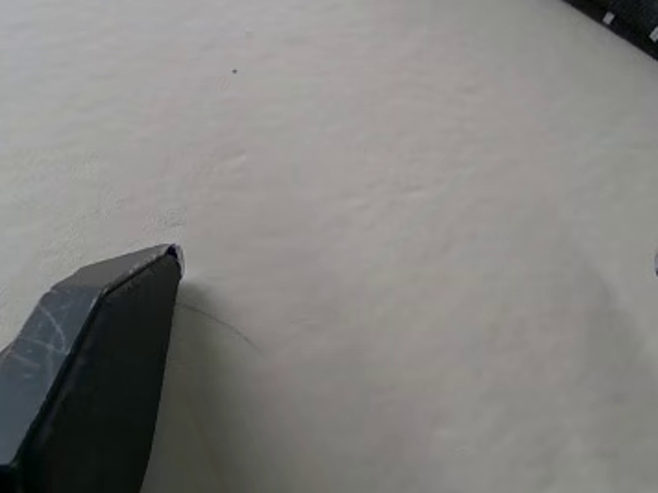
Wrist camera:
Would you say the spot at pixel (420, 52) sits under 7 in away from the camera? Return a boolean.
True
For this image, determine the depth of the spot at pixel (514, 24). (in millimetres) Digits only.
161
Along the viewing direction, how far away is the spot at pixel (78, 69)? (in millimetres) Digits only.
128
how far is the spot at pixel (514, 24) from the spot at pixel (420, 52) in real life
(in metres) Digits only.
0.027
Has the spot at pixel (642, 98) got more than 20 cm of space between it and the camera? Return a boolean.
False
